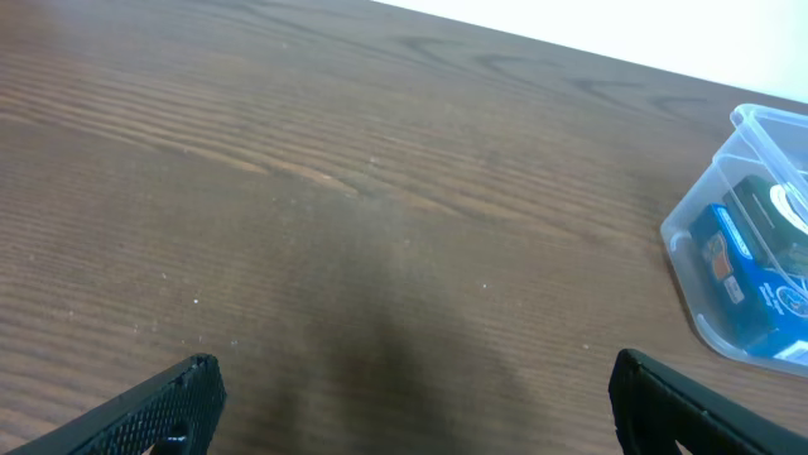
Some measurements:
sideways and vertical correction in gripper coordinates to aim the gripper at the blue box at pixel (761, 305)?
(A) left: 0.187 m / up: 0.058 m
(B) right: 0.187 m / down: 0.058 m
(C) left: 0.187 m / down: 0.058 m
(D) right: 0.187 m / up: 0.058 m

B

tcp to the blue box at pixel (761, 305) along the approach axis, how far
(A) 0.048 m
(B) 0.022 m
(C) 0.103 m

C

